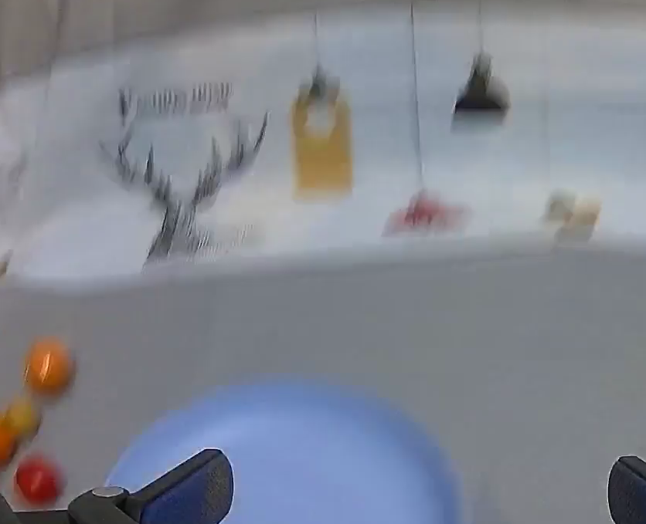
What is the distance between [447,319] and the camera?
428 millimetres

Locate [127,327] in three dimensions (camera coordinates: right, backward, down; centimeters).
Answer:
(-16.8, -47.2, 5.2)

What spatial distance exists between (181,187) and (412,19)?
30.4 cm

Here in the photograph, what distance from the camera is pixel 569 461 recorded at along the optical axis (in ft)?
1.010

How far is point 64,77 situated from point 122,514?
1.992 ft

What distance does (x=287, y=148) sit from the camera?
60.8cm

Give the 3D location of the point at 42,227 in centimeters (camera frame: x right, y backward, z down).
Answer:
(-33.8, -63.3, -4.8)

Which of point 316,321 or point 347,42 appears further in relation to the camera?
point 347,42

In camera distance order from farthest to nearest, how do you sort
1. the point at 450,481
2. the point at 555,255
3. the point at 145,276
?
1. the point at 145,276
2. the point at 555,255
3. the point at 450,481

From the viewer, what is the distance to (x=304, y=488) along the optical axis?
31.6 cm

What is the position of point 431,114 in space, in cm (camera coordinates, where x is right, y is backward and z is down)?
(10.9, -58.2, -15.5)

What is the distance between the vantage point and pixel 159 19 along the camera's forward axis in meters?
0.555

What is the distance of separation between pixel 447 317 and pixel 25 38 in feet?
1.808

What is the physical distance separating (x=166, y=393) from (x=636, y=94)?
1.798 feet

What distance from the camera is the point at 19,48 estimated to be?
567mm

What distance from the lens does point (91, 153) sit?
24.07 inches

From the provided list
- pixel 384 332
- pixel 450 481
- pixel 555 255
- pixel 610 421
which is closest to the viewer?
pixel 450 481

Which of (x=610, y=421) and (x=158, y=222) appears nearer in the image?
(x=610, y=421)

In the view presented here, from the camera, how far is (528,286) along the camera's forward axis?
0.446 meters

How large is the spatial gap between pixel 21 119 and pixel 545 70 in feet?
1.910

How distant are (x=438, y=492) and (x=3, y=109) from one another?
24.20 inches

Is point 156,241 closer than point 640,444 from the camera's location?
No

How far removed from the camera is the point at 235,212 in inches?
23.69
